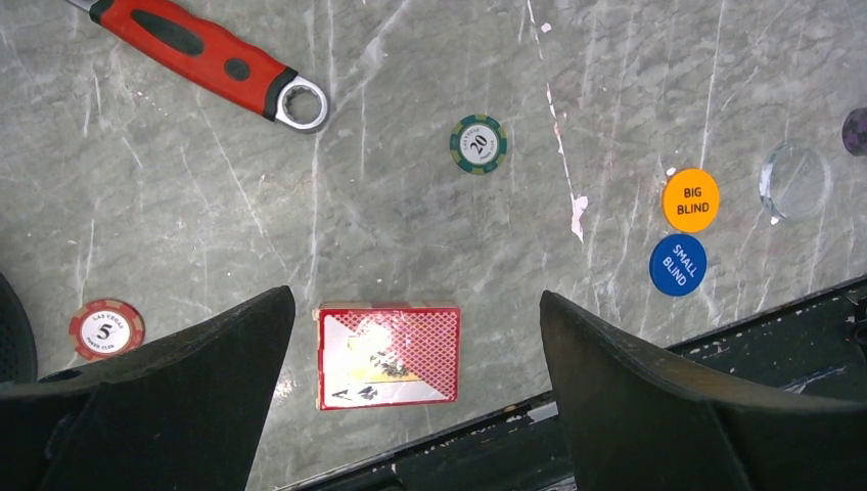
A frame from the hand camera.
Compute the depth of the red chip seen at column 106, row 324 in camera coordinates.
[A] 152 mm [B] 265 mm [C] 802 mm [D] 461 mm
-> [B]
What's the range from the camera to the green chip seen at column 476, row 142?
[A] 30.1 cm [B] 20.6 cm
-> [A]
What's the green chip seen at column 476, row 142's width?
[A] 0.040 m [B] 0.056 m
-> [A]
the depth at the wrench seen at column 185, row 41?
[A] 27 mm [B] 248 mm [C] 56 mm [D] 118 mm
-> [B]
